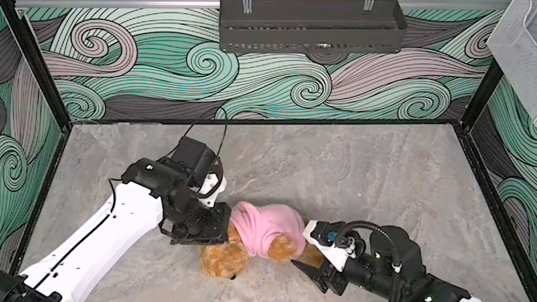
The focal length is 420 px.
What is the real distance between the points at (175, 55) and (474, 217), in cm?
85.5
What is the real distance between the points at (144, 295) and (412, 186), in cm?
70.7
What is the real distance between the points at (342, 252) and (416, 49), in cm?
66.5
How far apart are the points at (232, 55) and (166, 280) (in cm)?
58.5
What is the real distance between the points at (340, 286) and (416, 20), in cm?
68.0
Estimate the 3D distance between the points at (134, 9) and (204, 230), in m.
0.59
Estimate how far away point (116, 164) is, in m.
1.14
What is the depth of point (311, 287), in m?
0.92
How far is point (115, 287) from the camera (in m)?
0.92
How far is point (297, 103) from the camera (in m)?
1.24
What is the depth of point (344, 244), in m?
0.66
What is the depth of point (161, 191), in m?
0.56
